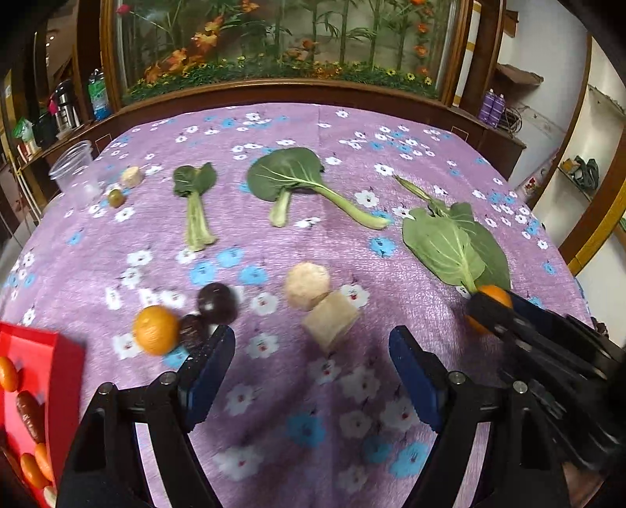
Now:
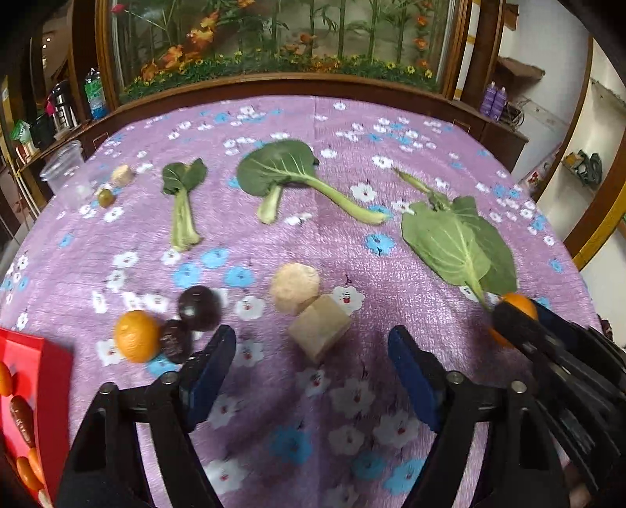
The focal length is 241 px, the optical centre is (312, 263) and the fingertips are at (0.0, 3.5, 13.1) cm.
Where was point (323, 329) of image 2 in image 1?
[334, 322]
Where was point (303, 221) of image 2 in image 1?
[312, 224]
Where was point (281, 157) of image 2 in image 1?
[289, 164]
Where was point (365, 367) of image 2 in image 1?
[371, 357]
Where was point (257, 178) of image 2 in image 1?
[266, 183]
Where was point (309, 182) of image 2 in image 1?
[317, 188]
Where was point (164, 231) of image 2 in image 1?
[177, 231]
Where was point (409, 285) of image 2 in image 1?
[409, 285]
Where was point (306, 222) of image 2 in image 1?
[315, 226]
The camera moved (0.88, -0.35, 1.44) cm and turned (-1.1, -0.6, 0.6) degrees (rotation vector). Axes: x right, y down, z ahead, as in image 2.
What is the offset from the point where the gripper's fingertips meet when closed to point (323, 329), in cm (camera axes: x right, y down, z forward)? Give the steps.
Match in image 1: (334, 322)
Lens distortion: too large to triangulate
Estimated depth ≈ 11.5 cm
Right of the camera = (x - centre x) · depth / focal length = (323 - 312) · 11.5 / 241 = 0.5 cm
Down from the camera = (y - centre y) · depth / focal length = (329 - 263) · 11.5 / 241 = 3.1 cm
From the fingertips = (right, down, depth) - fingertips = (0.5, 3.1, 11.5) - (0.0, 3.5, 13.1) = (0.5, -0.4, -1.6) cm
Between the fingers? yes
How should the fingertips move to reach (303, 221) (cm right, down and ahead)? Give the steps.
Match in image 1: (312, 224)
Lens distortion: small
Corrected for the turn = (312, 224) rotated by (1.1, 0.6, -0.6) degrees = (314, 219)
Shift in x = 314 - 303 = 11 px
Pixels from centre = 314 - 312 = 2 px
Depth = (focal length · move right - pixels from centre · move ahead) / shift = (241 · 0.88 - 2 · 1.44) / 11 = (212.08 - 2.88) / 11 = 209.2 / 11 = 19.0 cm
Right of the camera = (x - centre x) · depth / focal length = (303 - 312) · 19.0 / 241 = -0.7 cm
Down from the camera = (y - centre y) · depth / focal length = (221 - 263) · 19.0 / 241 = -3.3 cm
From the fingertips = (right, down, depth) - fingertips = (-0.7, -3.3, 19.0) - (0.0, 3.5, 13.1) = (-0.7, -6.8, 5.9) cm
Between the fingers? no
